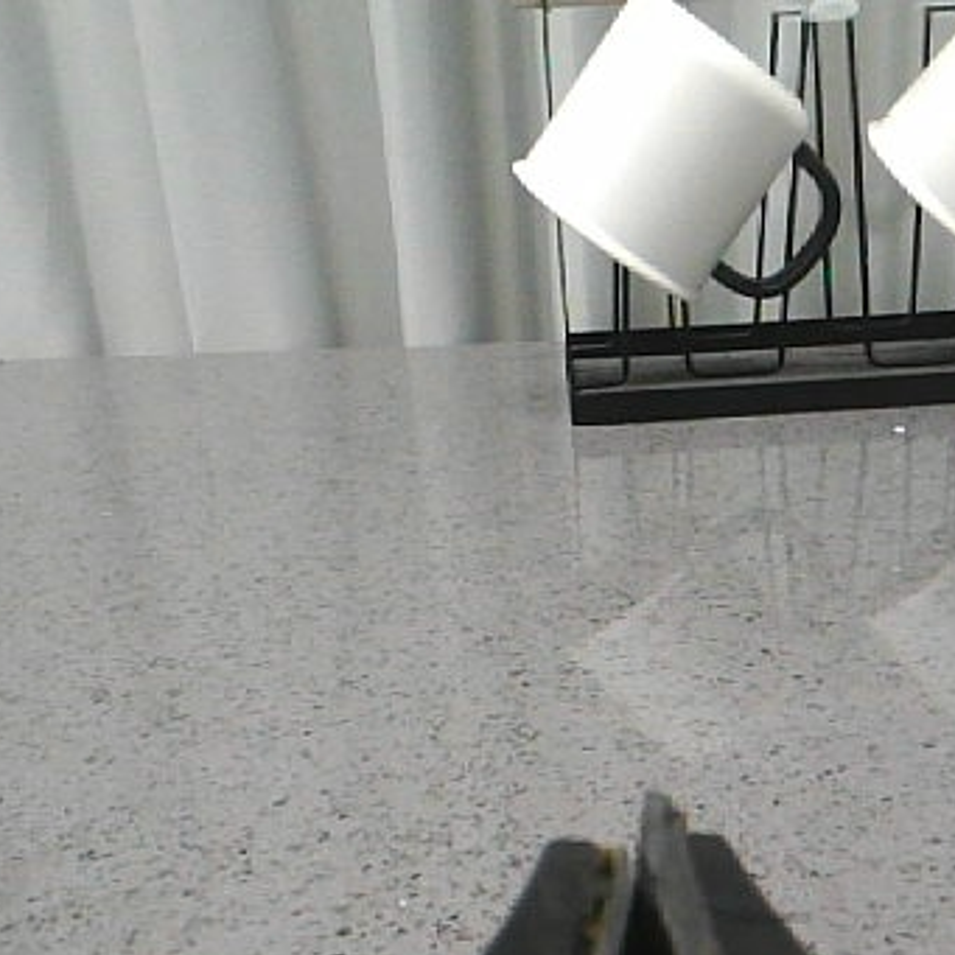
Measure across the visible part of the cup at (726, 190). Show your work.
Actual size ≈ 12.5 cm
Edges: (576, 80), (820, 259)
Size in the image = √((820 - 576)² + (259 - 80)²) = 303 px
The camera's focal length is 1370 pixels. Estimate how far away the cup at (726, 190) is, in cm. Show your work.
Distance from the camera = focal length · actual size / size in the image = 1370 · 12.5 / 303 = 56.5 cm
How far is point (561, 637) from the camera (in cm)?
39.3
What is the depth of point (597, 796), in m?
0.310
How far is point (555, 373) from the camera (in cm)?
69.9
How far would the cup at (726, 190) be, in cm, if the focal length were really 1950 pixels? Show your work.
Distance from the camera = focal length · actual size / size in the image = 1950 · 12.5 / 303 = 80.4 cm
